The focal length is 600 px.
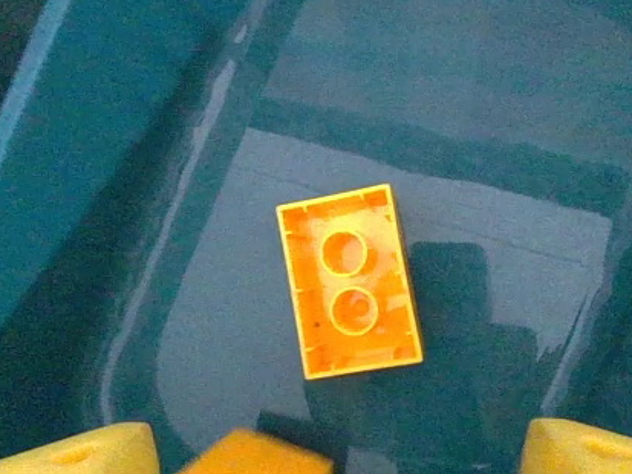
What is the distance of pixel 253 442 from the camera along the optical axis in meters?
0.175

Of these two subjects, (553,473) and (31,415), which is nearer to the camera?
(553,473)

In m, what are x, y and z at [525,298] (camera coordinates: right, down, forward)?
(0.061, 0.018, 0.173)

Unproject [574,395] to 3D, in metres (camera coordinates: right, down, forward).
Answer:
(0.073, 0.044, 0.167)

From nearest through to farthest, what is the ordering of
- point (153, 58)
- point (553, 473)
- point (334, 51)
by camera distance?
point (553, 473), point (153, 58), point (334, 51)

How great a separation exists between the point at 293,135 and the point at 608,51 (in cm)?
9.7

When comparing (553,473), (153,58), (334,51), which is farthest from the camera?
(334,51)

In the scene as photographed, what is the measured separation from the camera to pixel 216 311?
0.191 meters

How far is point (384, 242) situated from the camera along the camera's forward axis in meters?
0.161

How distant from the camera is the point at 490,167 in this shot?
178mm

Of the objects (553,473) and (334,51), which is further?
(334,51)

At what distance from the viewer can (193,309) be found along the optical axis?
0.633ft

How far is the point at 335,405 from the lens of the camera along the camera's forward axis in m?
0.182

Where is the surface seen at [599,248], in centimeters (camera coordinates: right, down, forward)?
(8.1, 0.3, 17.0)

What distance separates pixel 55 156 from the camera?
151 millimetres

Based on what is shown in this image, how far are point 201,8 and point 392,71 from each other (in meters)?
0.061

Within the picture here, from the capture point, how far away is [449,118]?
18.2 centimetres

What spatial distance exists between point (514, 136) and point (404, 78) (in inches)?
1.49

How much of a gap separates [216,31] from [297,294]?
8.7 cm

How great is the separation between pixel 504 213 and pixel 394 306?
0.047m

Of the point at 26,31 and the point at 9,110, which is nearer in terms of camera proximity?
the point at 9,110

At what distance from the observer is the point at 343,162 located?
0.613 feet

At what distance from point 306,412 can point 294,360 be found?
16 mm
